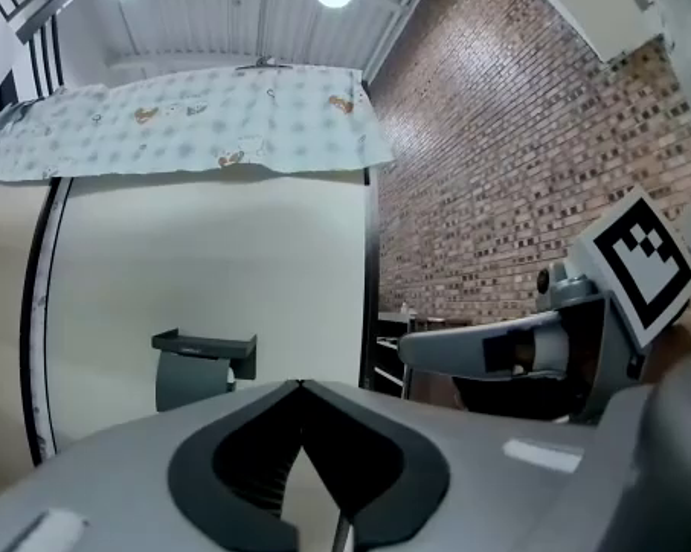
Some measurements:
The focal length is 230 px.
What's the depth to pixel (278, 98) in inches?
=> ~19.9 inches
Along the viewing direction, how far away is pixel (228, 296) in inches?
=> ~17.0 inches
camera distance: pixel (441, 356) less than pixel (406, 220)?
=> Yes
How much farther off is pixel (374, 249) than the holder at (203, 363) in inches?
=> ~8.3 inches
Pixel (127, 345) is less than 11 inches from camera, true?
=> No
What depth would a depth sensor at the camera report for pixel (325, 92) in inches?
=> ~21.0 inches
